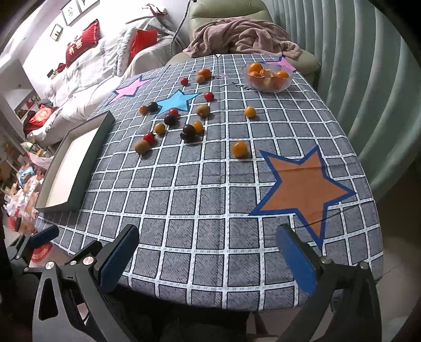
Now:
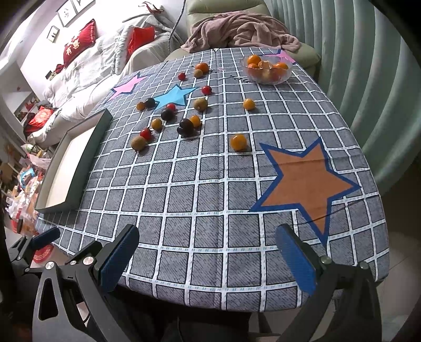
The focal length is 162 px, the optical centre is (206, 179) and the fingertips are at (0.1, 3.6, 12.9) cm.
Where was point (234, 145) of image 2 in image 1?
[235, 152]
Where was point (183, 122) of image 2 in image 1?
[186, 127]
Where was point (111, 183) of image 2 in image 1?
[114, 185]
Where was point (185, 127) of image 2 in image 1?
[188, 133]
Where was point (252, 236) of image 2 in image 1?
[252, 238]
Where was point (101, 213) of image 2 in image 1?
[104, 214]
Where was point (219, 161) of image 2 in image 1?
[221, 167]
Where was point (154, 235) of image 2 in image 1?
[157, 236]
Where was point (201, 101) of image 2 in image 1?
[203, 107]
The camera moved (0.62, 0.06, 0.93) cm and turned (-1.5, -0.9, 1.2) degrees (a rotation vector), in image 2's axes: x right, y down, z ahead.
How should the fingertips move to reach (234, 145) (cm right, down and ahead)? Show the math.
Same point in image 1: (235, 152)
Lens distortion: small
With the camera's turn undone = (235, 152) rotated by (1.5, 0.9, -1.2) degrees = (237, 147)
Disparity in x = 237 − 234 = 3 px, too small to triangulate
Depth by eye ≈ 21.6 cm
Right of the camera ≈ 3.8 cm
Down from the camera ≈ -4.7 cm
From the fingertips = (right, down, depth) − fingertips = (3.8, -4.7, 21.6) − (0.1, 3.6, 12.9) = (3.7, -8.3, 8.7) cm
Between the fingers? no
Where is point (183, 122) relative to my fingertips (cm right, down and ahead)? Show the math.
Same point in image 1: (186, 127)
Lens distortion: small
With the camera's turn undone = (186, 127) rotated by (1.5, 0.9, -1.2) degrees = (187, 123)
Disparity in x = 187 − 183 = 4 px, too small to triangulate
Depth by eye ≈ 24.6 cm
Right of the camera ≈ -3.7 cm
Down from the camera ≈ -9.2 cm
From the fingertips = (right, down, depth) − fingertips = (-3.7, -9.2, 24.6) − (0.1, 3.6, 12.9) = (-3.8, -12.8, 11.7) cm
Between the fingers? no
